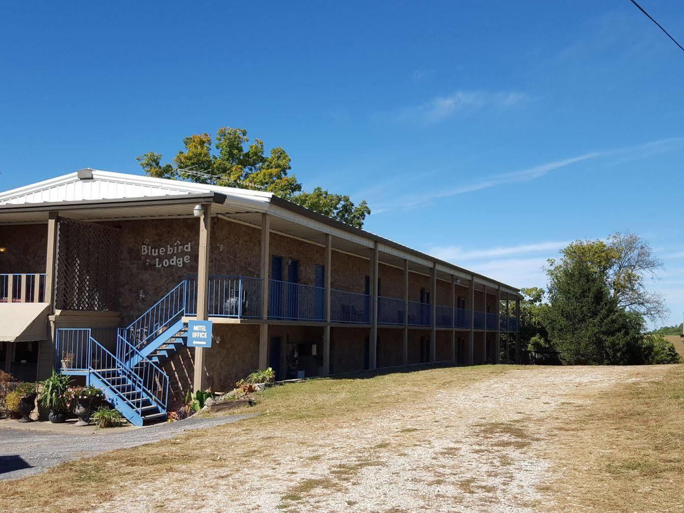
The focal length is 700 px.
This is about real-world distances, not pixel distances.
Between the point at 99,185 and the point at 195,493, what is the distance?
1298 cm

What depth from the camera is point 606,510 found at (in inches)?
287

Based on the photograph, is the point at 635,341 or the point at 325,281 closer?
the point at 325,281

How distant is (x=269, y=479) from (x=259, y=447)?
2.20 metres

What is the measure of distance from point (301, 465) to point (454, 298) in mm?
29721

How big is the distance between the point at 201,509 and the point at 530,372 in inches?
654

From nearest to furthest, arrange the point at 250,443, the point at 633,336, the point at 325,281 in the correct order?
the point at 250,443 < the point at 325,281 < the point at 633,336

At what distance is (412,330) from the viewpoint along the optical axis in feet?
114

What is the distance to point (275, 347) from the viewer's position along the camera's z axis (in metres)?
22.3

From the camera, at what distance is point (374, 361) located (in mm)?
25004

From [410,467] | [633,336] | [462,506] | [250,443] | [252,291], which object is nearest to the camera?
[462,506]

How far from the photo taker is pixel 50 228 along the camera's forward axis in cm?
1778

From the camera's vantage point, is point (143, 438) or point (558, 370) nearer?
point (143, 438)

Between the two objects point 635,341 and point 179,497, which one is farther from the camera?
point 635,341

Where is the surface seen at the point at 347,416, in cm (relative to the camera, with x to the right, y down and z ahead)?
(11, 319, 1394)

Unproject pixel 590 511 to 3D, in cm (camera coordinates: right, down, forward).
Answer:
(255, 262, 726)

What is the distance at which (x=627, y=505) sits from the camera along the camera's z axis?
7.44 meters

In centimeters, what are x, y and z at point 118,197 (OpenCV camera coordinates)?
(-589, -155, 1824)

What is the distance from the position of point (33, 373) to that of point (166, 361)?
369 centimetres

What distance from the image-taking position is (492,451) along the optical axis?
10.4 metres

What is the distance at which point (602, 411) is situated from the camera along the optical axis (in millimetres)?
13628

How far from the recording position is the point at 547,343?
46.9m

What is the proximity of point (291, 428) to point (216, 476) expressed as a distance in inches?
142
